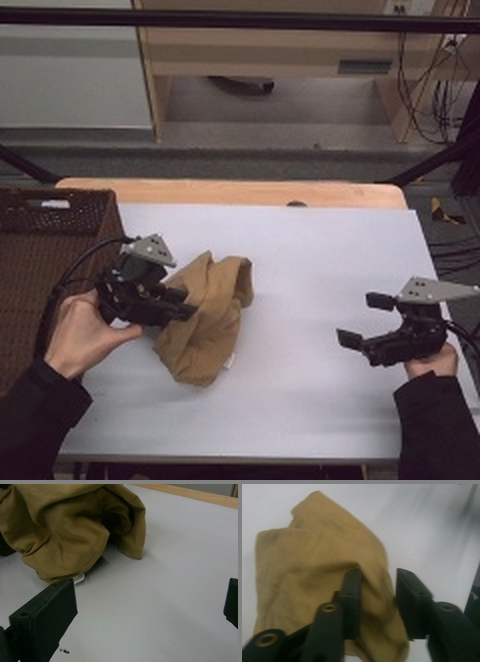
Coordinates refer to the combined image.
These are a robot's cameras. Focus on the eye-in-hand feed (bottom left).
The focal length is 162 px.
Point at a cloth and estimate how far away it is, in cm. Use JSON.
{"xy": [63, 520], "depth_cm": 22.1}
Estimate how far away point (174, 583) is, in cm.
24.5
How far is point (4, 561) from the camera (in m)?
0.372
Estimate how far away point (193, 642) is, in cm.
18.2
